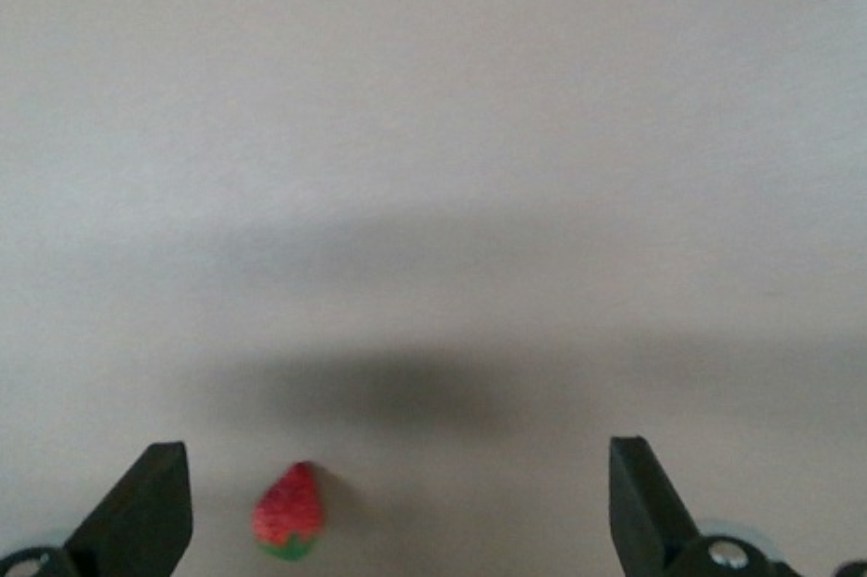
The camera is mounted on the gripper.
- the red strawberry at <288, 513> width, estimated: 30 millimeters
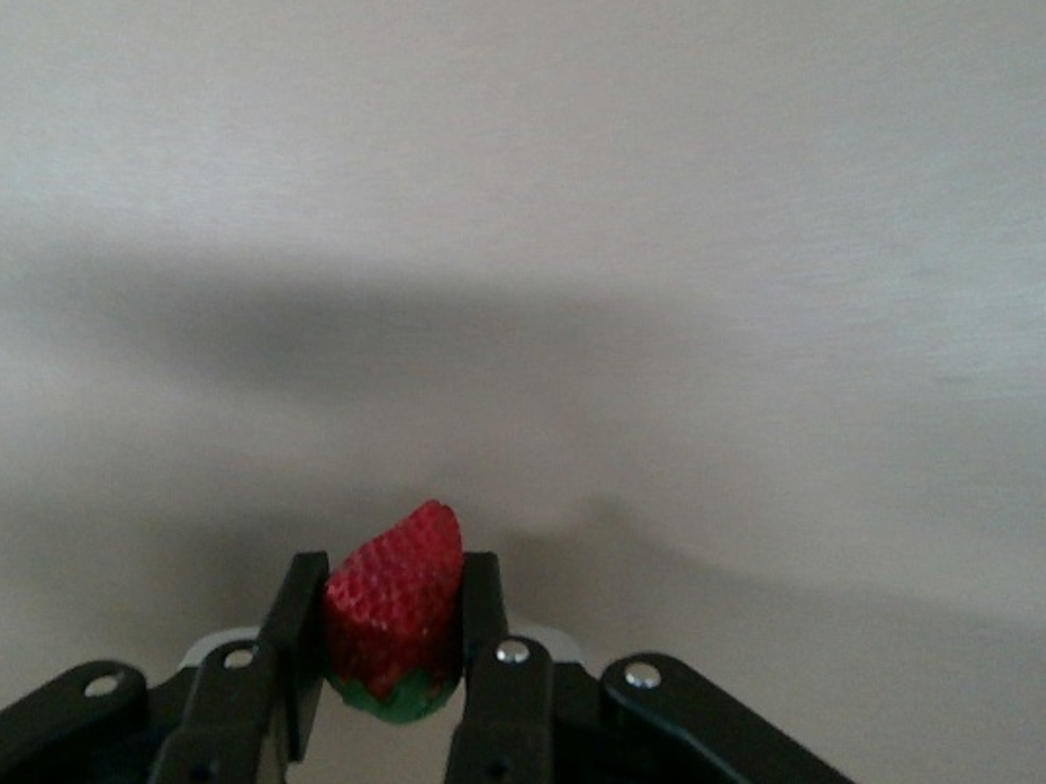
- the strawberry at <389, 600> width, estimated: 24 millimeters
